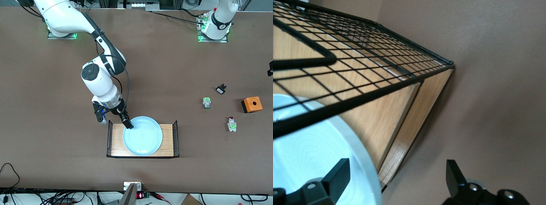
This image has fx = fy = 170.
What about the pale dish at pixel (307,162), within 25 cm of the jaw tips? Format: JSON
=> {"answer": true}
